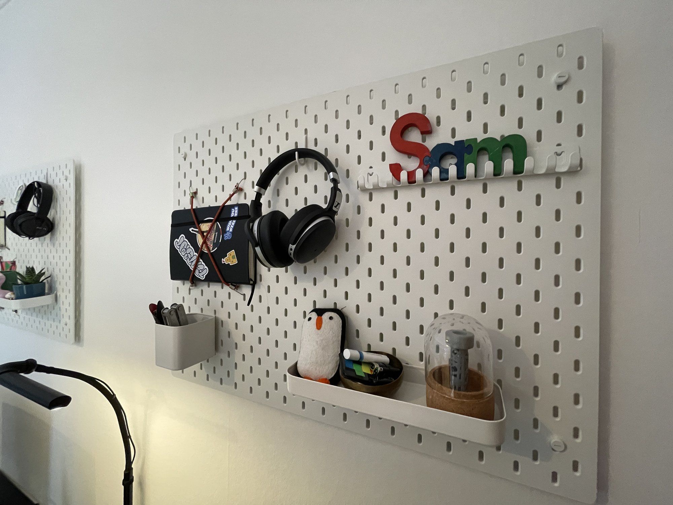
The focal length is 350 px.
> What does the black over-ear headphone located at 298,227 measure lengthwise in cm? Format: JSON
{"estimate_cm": 17.7}
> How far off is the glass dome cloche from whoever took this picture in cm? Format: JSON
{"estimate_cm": 40.1}
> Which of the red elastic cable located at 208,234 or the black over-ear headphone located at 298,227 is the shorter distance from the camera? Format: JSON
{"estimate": "black over-ear headphone"}
